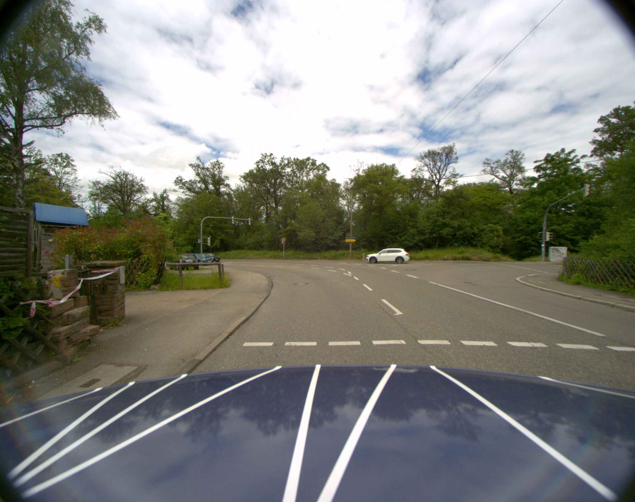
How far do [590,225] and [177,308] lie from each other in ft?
125

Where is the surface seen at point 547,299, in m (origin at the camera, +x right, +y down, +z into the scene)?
(7.77, 1.57, 7.57)

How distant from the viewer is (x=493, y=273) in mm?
15171

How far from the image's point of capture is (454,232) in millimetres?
29867

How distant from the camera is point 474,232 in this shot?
28.1m

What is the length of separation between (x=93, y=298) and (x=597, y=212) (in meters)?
38.1

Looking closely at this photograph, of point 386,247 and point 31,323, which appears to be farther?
point 386,247

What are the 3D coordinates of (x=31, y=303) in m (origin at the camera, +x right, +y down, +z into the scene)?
(-3.21, 0.56, 2.49)

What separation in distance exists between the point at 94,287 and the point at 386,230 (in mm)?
32045

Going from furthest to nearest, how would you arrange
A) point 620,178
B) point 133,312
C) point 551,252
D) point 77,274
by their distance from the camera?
1. point 551,252
2. point 620,178
3. point 133,312
4. point 77,274

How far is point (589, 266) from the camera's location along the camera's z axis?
349 inches

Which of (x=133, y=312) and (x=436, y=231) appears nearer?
(x=133, y=312)

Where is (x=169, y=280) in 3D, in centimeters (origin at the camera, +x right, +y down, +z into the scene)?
(-696, 125, 1039)

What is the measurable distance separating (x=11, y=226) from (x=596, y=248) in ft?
56.3

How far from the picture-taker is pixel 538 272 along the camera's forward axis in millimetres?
15112

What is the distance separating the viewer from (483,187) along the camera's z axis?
29952 millimetres

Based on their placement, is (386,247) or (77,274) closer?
(77,274)

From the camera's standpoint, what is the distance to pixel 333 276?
14238 mm

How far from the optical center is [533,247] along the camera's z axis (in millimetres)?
26434

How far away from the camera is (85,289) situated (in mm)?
3825

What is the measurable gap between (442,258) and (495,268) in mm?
8317

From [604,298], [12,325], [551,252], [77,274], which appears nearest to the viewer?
[12,325]

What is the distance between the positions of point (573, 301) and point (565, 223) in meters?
27.2
